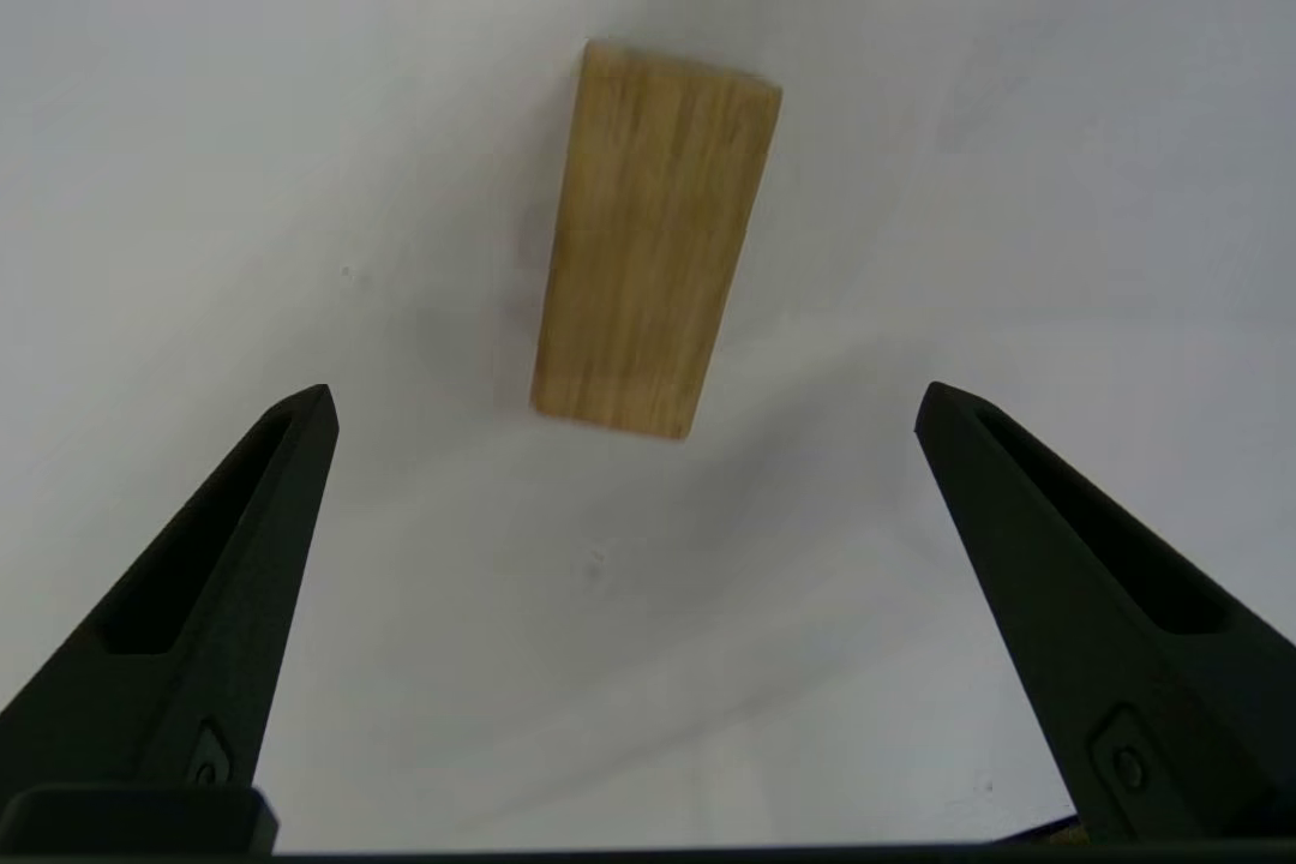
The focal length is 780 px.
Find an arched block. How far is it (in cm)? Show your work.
Position in the image: (658, 253)
Edges: (609, 427), (685, 58)
Apparent size = sqrt((685 - 609)^2 + (427 - 58)^2) = 377 px
Physical size ≈ 6.0 cm
Depth = focal length * physical size / apparent size = 780 * 6.0 / 377 = 12.4 cm
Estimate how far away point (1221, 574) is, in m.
0.186
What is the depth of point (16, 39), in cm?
13.7
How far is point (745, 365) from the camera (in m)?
0.164
